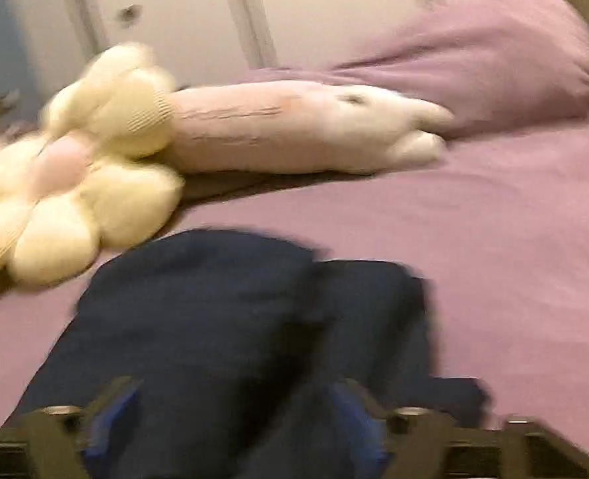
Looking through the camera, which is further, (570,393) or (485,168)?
(485,168)

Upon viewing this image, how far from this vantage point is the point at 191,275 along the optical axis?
316 millimetres

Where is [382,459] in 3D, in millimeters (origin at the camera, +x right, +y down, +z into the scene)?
(16, 38, 79)

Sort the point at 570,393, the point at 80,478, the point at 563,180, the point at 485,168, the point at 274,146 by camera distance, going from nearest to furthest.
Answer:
the point at 80,478
the point at 570,393
the point at 563,180
the point at 485,168
the point at 274,146

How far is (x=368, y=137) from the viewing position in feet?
2.405

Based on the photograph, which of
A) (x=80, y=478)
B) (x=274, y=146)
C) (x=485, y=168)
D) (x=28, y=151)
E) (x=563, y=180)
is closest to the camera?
(x=80, y=478)

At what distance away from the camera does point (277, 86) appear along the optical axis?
79.3cm

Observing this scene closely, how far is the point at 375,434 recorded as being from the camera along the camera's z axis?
87 millimetres

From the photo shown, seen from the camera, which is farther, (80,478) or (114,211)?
(114,211)

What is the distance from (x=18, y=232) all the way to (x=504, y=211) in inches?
28.47

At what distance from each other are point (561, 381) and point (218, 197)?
2.136 ft

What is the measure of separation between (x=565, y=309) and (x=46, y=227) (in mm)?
716

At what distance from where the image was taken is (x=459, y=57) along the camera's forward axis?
792 millimetres

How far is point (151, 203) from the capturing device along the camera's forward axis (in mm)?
749

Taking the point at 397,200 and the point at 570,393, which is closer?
the point at 570,393

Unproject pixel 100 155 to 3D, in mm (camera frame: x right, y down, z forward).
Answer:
(-332, -150, 801)

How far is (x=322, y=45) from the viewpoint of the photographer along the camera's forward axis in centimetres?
208.9

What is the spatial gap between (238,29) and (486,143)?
5.484 ft

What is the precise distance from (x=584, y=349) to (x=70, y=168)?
0.819m

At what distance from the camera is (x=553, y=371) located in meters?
0.312

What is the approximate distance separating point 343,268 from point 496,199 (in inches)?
12.35

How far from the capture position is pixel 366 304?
12.73 inches

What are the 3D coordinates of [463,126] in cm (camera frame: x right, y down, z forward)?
(29.1, -19.4, 79.4)
